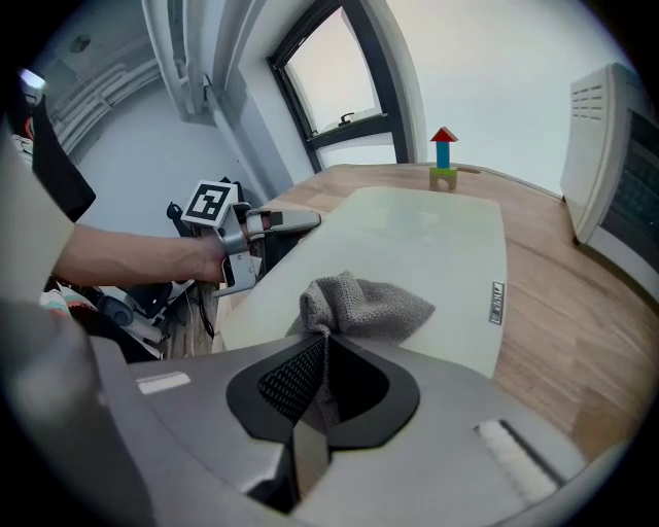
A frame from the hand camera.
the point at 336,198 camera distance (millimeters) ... 453
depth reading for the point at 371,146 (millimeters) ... 859
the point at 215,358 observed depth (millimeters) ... 56
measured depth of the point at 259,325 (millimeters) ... 139
